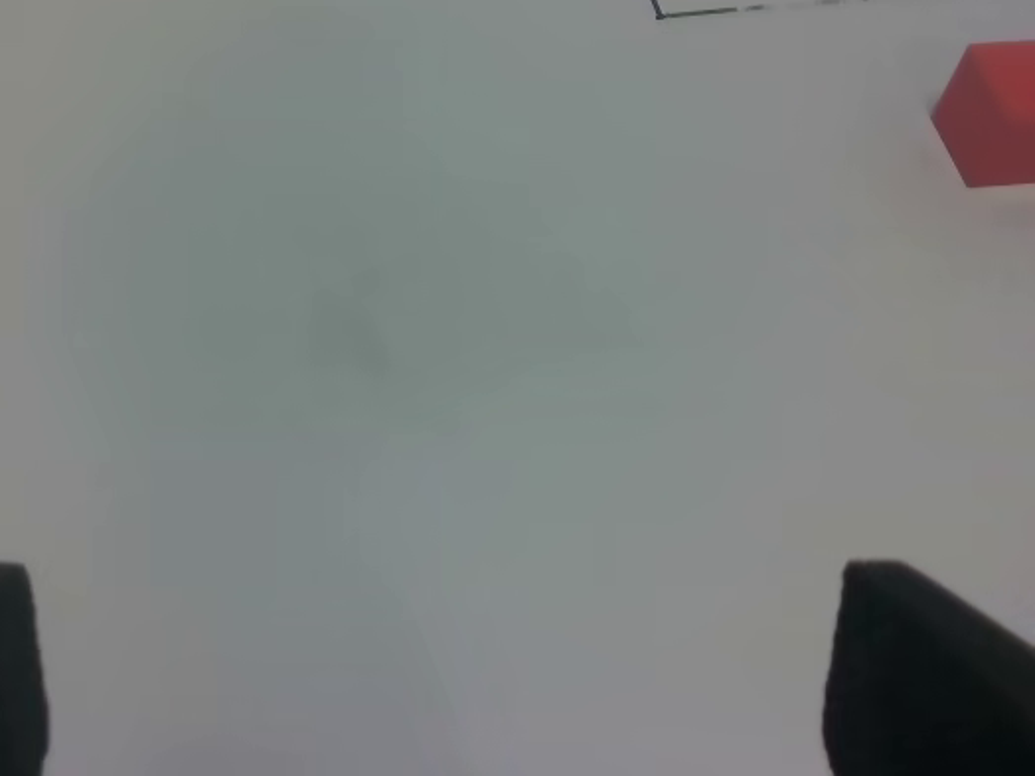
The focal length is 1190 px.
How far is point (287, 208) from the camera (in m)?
0.445
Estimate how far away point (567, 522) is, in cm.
37.1
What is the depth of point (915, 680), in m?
0.095
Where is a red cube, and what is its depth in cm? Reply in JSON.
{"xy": [990, 115], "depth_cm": 45.5}
